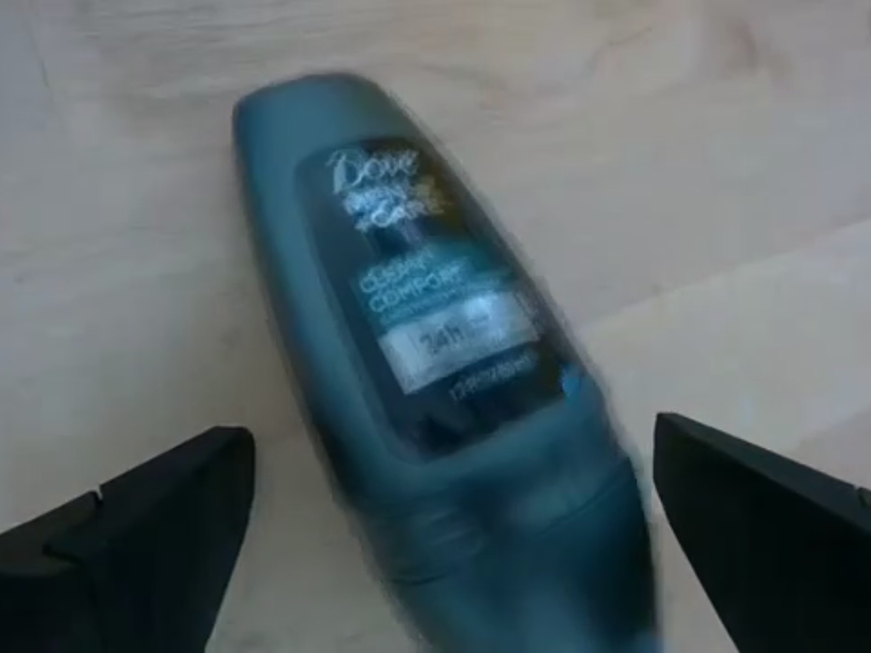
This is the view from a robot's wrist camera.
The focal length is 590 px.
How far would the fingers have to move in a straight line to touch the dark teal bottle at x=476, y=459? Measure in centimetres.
3.2 centimetres

